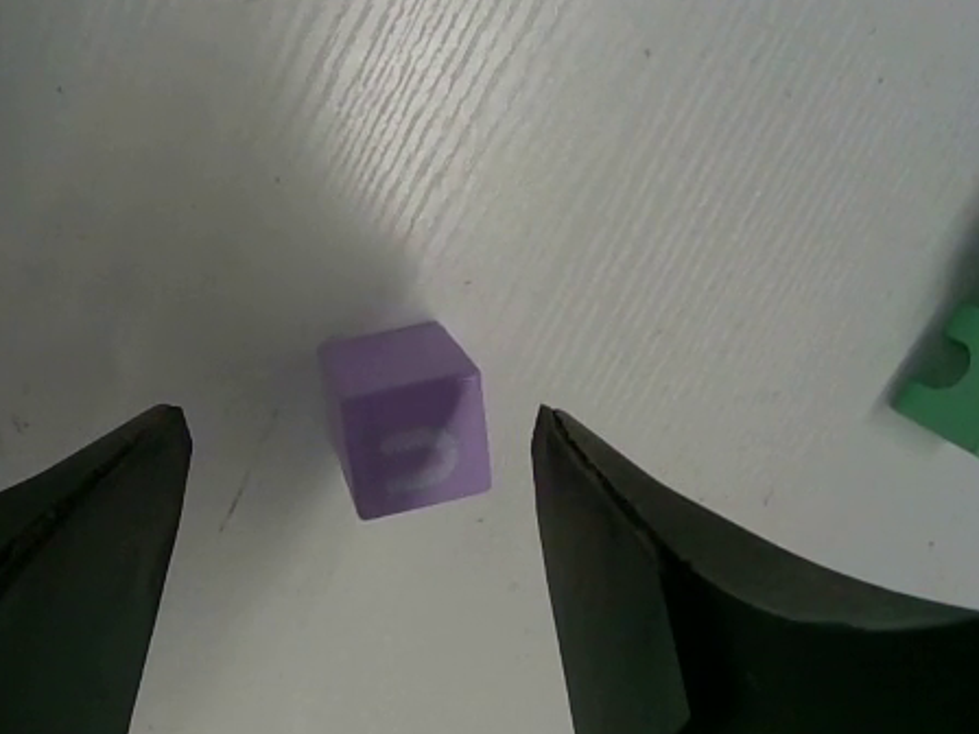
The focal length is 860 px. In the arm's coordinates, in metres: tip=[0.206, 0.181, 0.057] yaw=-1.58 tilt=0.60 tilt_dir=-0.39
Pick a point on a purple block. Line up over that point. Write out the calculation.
Purple block: pixel (405, 403)
Going straight down, the gripper lands at: (325, 363)
Offset right in the picture ≈ 0.013 m
Offset up in the picture ≈ -0.004 m
Picture right, in the arm's axes = (cos(yaw), sin(yaw)) = (cos(-1.58), sin(-1.58)) = (-0.009, -1.000)
Picture up, in the arm's axes = (-sin(yaw), cos(yaw)) = (1.000, -0.009)
Move = offset right × picture right + offset up × picture up = 0.013 × (-0.009, -1.000) + (-0.004) × (1.000, -0.009) = (-0.004, -0.013) m
Goal = tip + move = (0.206, 0.181) + (-0.004, -0.013) = (0.202, 0.168) m
Length of the move = √((-0.004)² + (-0.013)²) = 0.014 m
Lined up to begin with (within 0.02 m)? 0.014 < 0.02, so yes
